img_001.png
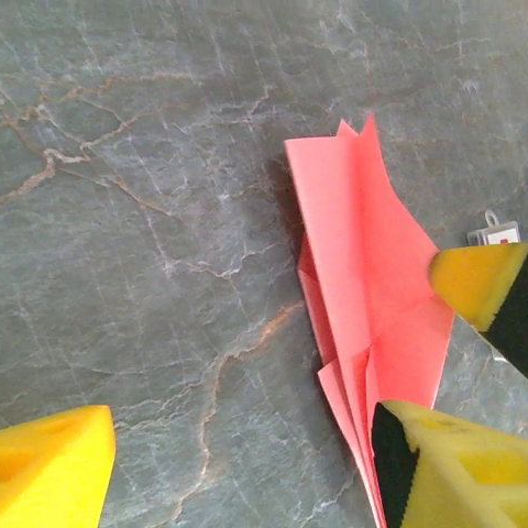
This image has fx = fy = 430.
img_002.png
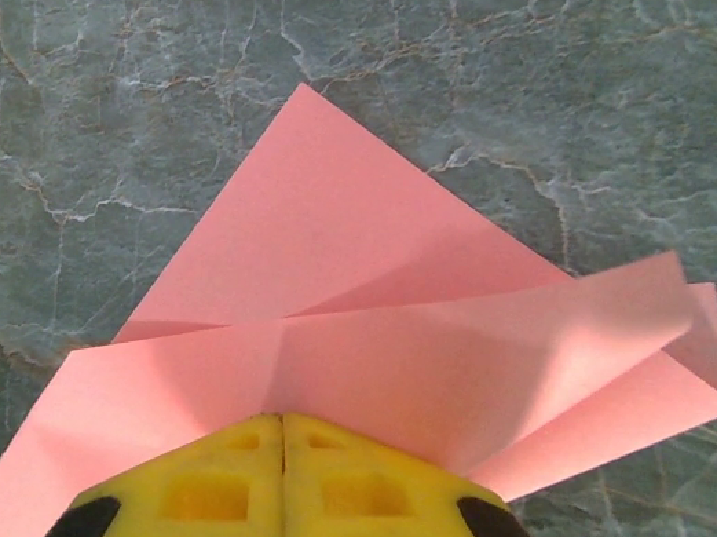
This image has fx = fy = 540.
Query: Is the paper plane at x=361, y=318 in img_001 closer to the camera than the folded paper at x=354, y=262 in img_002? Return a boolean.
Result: false
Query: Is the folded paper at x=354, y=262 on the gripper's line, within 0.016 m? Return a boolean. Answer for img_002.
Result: false
